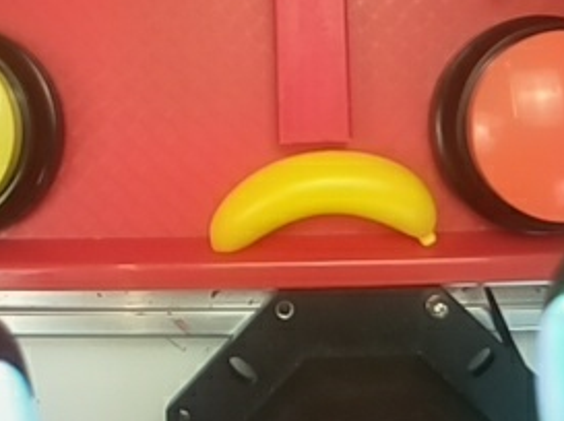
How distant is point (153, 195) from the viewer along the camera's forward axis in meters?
0.281

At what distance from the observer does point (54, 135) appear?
10.66 inches

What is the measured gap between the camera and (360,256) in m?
0.271

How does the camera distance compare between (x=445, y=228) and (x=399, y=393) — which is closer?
(x=399, y=393)

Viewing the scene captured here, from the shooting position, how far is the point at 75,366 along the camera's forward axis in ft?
0.948

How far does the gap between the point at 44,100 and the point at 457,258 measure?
0.571 feet

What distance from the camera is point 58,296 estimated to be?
11.26 inches

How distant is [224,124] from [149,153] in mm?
32

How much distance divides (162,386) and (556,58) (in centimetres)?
20.2

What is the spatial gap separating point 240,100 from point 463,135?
0.294ft

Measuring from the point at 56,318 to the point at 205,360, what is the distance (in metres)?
0.063

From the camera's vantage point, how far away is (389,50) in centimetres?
27.3

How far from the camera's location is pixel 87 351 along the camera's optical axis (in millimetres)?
288

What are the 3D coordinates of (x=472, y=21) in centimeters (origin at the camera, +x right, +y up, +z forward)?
(7.8, 7.7, 27.2)

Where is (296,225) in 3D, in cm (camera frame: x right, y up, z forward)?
(0.6, -0.6, 27.5)

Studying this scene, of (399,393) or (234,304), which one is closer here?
(399,393)

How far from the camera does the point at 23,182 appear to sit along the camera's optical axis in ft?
0.868

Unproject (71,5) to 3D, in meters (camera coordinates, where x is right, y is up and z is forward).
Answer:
(-0.087, 0.083, 0.272)

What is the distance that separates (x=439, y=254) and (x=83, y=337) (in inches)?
5.81

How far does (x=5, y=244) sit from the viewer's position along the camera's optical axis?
0.921 ft
